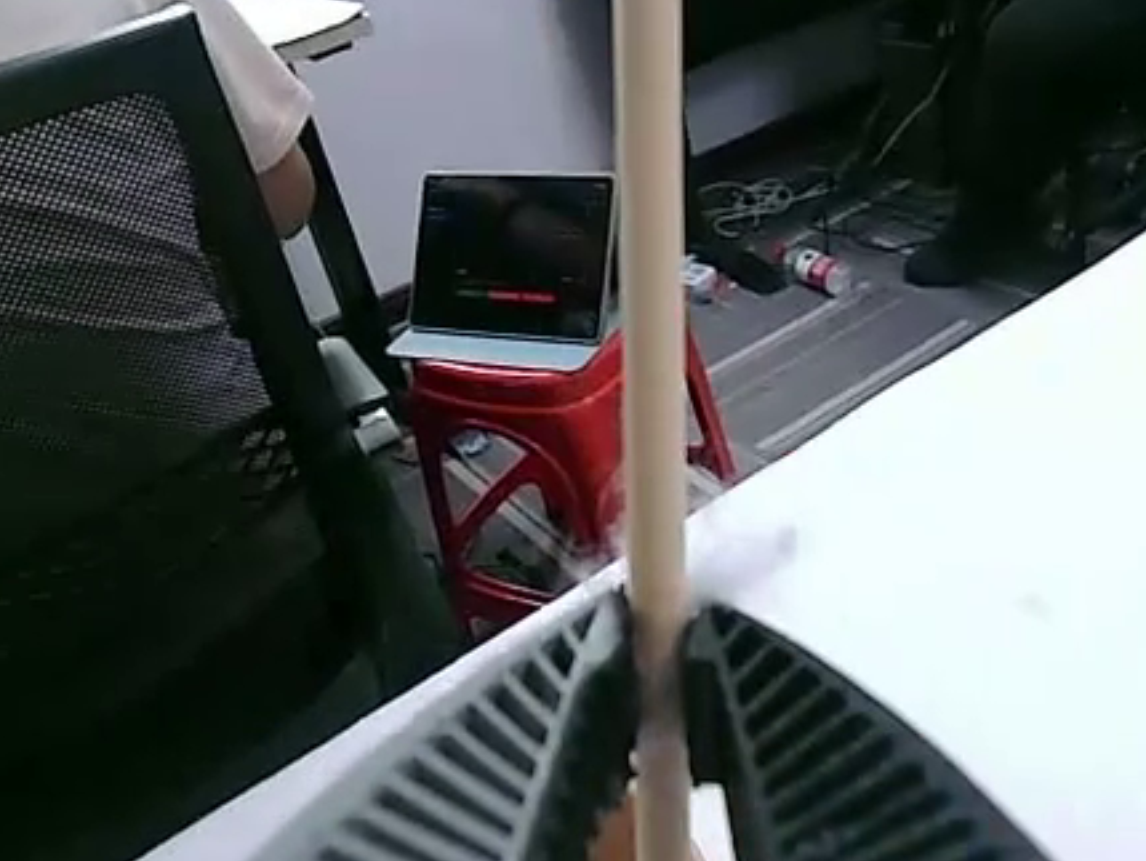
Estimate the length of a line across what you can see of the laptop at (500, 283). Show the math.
Physical size ≈ 21.7 cm
Opposite edges: (498, 365), (505, 173)
Size in the image = √((505 - 498)² + (365 - 173)²) = 192 px
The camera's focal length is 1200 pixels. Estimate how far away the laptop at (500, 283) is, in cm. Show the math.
Distance from the camera = focal length · physical size / size in the image = 1200 · 21.7 / 192 = 135.6 cm
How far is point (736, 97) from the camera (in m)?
2.564
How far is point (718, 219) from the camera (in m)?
2.530
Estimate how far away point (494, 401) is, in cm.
132.6
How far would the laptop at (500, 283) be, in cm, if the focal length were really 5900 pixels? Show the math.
Distance from the camera = focal length · physical size / size in the image = 5900 · 21.7 / 192 = 666.8 cm
